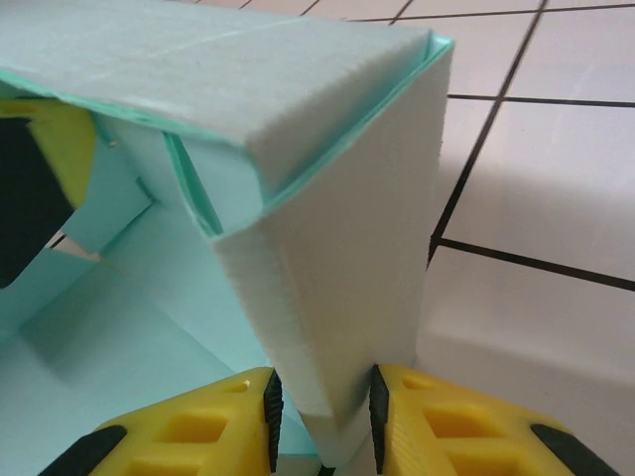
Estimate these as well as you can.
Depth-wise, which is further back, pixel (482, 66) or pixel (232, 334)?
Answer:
Pixel (482, 66).
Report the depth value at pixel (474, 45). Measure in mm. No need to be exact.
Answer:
244 mm.
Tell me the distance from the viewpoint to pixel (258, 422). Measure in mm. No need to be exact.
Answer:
68 mm.
